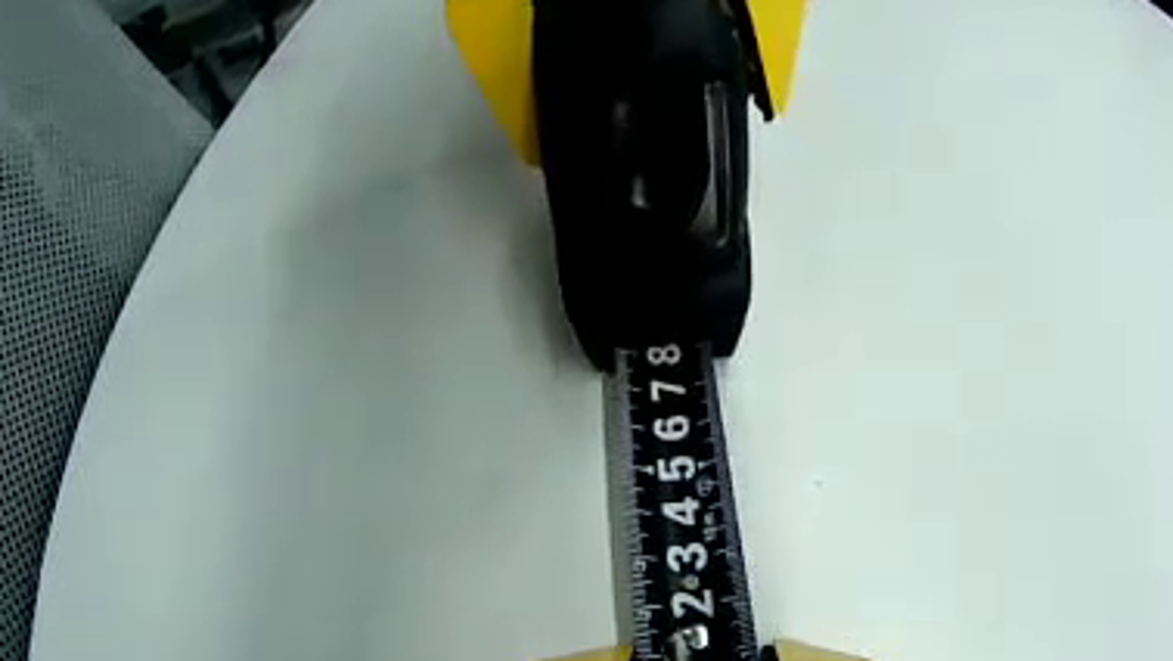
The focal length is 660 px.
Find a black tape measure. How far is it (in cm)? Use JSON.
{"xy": [696, 647], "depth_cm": 12.0}
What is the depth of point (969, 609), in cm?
12.8
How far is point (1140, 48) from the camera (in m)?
0.287
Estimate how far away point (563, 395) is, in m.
0.164
